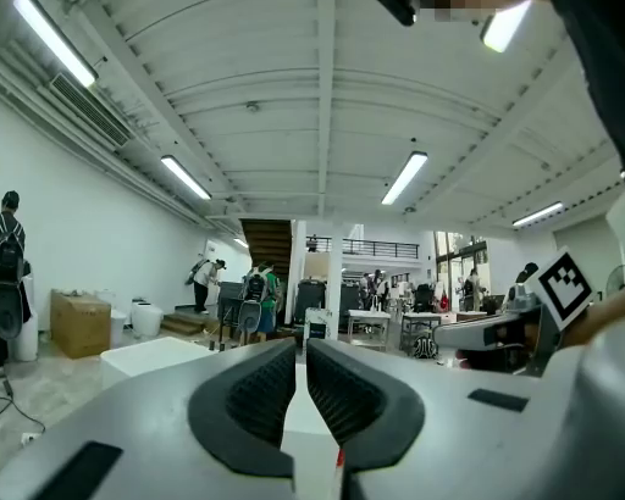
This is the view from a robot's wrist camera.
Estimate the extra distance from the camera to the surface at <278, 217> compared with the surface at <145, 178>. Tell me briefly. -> Looks like 1.62 m.
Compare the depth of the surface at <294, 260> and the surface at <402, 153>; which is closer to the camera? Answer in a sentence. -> The surface at <402, 153> is in front.
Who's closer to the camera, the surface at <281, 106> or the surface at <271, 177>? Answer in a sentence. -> Pretty sure it's the surface at <281, 106>.
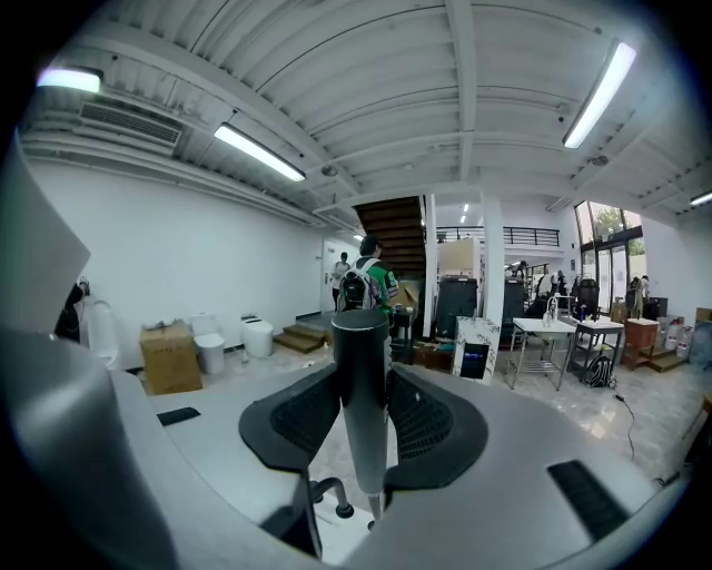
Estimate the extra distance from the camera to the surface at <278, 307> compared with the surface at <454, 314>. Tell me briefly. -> Looks like 0.96 m.
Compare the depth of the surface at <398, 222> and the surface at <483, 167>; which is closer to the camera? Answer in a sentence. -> The surface at <483, 167> is in front.
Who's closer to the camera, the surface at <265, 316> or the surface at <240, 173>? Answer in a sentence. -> Pretty sure it's the surface at <240, 173>.
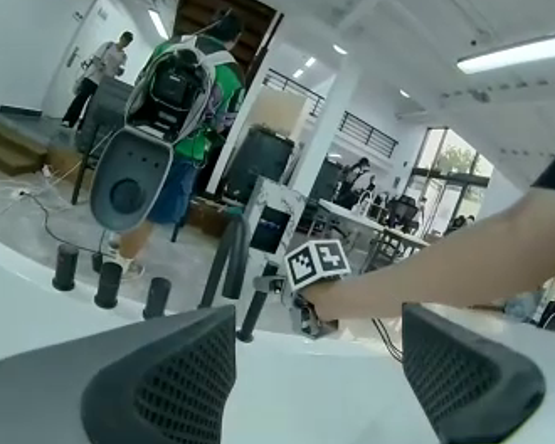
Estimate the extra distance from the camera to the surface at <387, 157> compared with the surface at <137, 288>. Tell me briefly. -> Looks like 3.28 m.
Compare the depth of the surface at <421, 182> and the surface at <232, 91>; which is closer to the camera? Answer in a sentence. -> The surface at <232, 91> is in front.
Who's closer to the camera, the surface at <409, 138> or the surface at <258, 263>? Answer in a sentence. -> Pretty sure it's the surface at <258, 263>.
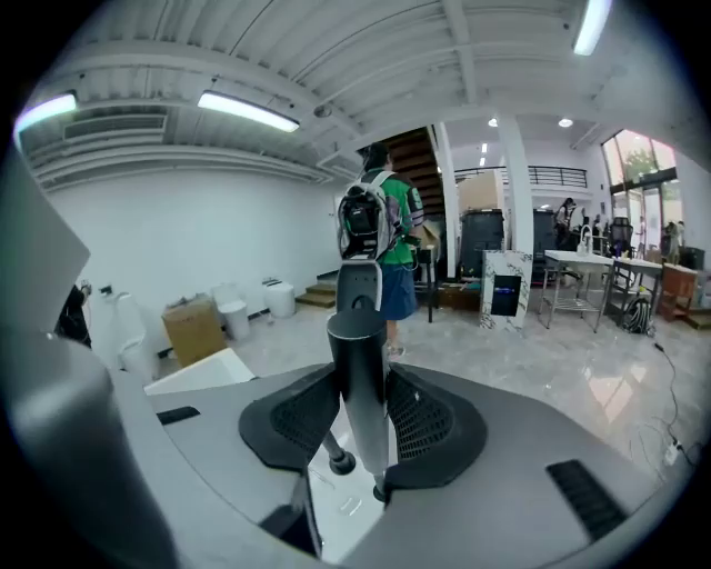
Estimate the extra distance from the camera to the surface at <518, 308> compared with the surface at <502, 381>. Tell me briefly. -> Looks like 0.44 m.
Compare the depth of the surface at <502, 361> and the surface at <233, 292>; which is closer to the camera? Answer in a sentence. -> The surface at <502, 361> is in front.
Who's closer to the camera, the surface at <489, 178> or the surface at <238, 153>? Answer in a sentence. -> Pretty sure it's the surface at <238, 153>.
